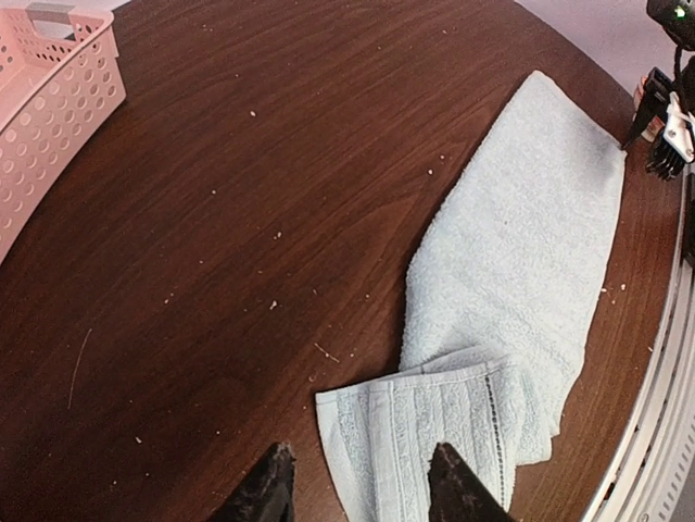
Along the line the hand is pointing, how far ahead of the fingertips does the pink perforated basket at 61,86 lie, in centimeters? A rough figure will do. 15 centimeters
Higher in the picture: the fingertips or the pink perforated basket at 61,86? the pink perforated basket at 61,86
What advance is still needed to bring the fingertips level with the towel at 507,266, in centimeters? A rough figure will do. 18 centimeters
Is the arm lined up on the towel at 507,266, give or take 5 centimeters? nope
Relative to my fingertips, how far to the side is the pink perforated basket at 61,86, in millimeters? 208 millimeters left
